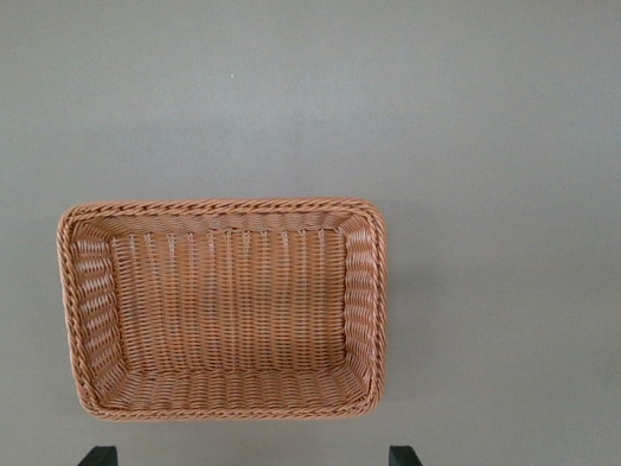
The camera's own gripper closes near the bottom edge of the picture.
Q: 70 centimeters forward along the gripper axis — would that still leave it short of the brown basket located at <212, 307>? Yes or no?
A: No.
Q: sideways move needed to align with the brown basket located at <212, 307>, in cm? Count right as positive.
A: -7.5
